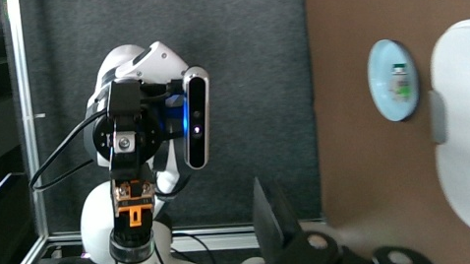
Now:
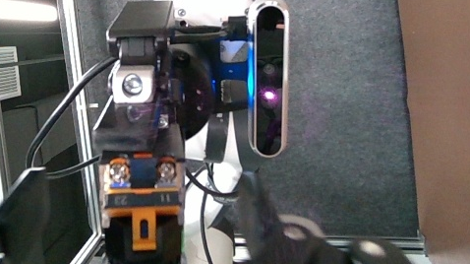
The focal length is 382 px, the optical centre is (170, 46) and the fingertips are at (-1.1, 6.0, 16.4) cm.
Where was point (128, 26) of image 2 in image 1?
[119, 107]
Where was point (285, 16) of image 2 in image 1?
[205, 81]
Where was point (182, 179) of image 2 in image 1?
[152, 191]
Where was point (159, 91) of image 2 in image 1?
[137, 144]
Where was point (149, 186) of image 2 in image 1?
[138, 196]
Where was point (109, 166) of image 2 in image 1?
[119, 188]
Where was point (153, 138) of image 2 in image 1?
[137, 171]
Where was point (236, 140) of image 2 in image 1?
[175, 156]
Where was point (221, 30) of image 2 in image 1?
[166, 90]
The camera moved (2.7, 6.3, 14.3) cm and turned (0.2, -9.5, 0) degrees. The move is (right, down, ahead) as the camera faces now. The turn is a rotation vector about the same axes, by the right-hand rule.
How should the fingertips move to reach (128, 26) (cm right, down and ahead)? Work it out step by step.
In image 1: (119, 107)
Lens distortion: small
With the camera's turn undone = (119, 107) rotated by (-0.2, 9.5, 0) degrees = (183, 108)
Disparity in y = 108 - 26 = 82 px
Pixels from centre = 108 - 46 = 62 px
Depth = (focal length * move down - pixels from centre * move ahead) / disparity = (382 * 6.3 - 62 * 14.3) / 82 = (2406.6 - 886.6) / 82 = 1520 / 82 = 18.5 cm
Right of the camera = (x - centre x) * depth / focal length = (128 - 170) * 18.5 / 382 = -2.0 cm
Down from the camera = (y - centre y) * depth / focal length = (26 - 46) * 18.5 / 382 = -1.0 cm
Offset = (right, down, depth) - fingertips = (-2.0, -1.0, 18.5) - (-1.1, 6.0, 16.4) = (-0.9, -7.0, 2.1) cm
Between the fingers? no
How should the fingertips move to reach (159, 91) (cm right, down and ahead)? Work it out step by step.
In image 1: (137, 144)
Lens distortion: small
With the camera's turn undone = (137, 144) rotated by (-0.2, 9.5, 0) degrees = (200, 145)
Disparity in y = 145 - 91 = 54 px
Pixels from centre = 145 - 46 = 99 px
Depth = (focal length * move down - pixels from centre * move ahead) / disparity = (382 * 6.3 - 99 * 14.3) / 54 = (2406.6 - 1415.7) / 54 = 990.9 / 54 = 18.3 cm
Right of the camera = (x - centre x) * depth / focal length = (159 - 170) * 18.3 / 382 = -0.5 cm
Down from the camera = (y - centre y) * depth / focal length = (91 - 46) * 18.3 / 382 = 2.2 cm
Offset = (right, down, depth) - fingertips = (-0.5, 2.2, 18.3) - (-1.1, 6.0, 16.4) = (0.6, -3.8, 1.9) cm
Between the fingers? no
